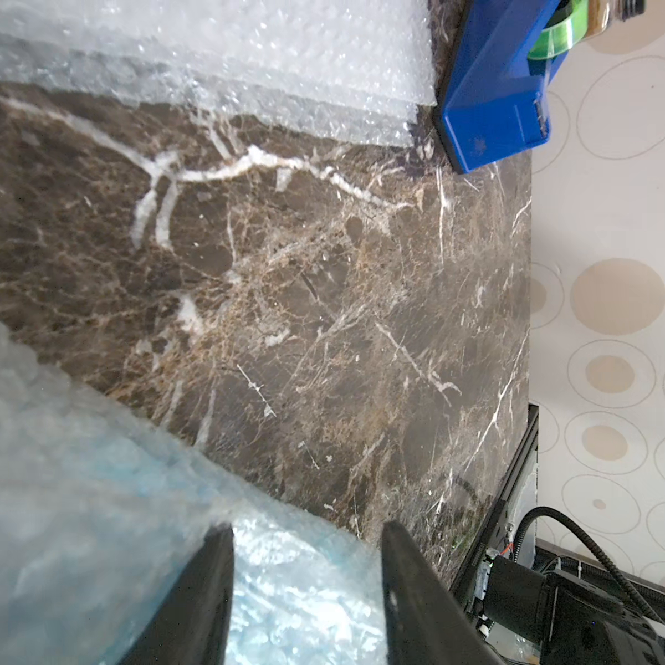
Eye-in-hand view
side offset the bubble wrap @ [322, 65] (cm) = right: 0.8
fingertips to the bubble wrap @ [322, 65] along approach axis (cm) = 14.2
